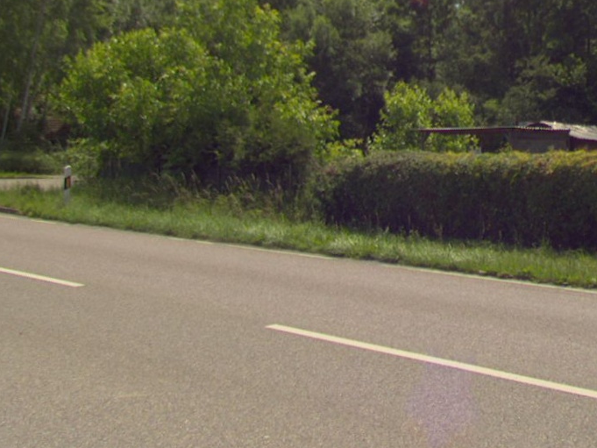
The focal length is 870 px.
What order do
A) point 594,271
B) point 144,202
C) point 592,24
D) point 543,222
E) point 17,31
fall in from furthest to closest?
point 592,24 → point 17,31 → point 144,202 → point 543,222 → point 594,271

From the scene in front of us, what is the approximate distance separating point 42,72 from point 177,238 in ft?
119

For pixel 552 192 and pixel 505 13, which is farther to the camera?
pixel 505 13

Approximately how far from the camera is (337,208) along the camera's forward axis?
16.9 metres

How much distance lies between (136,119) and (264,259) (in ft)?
33.5

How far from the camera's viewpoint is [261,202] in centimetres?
1761

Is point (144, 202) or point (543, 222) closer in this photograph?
point (543, 222)

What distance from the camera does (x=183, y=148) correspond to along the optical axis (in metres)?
20.2

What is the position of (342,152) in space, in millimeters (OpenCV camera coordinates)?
(1036, -1611, 20342)

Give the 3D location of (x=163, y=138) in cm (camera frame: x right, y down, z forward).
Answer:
(-311, -197, 2077)

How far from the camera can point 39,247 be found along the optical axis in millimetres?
13152

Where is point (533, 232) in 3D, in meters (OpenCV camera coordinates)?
(3.70, 0.15, 13.54)

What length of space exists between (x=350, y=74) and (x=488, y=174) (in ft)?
133

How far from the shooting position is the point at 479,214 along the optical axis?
47.5 feet

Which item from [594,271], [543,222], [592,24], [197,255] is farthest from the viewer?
[592,24]

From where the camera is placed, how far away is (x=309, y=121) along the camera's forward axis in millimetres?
20287

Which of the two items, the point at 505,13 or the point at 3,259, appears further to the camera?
the point at 505,13

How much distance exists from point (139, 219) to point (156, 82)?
8.05 m

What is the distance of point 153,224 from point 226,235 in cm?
218

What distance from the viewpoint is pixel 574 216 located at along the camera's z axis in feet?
42.1

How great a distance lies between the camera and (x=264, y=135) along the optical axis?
60.7 ft

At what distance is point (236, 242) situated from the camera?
13.7 meters

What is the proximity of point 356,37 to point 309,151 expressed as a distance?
36.8m
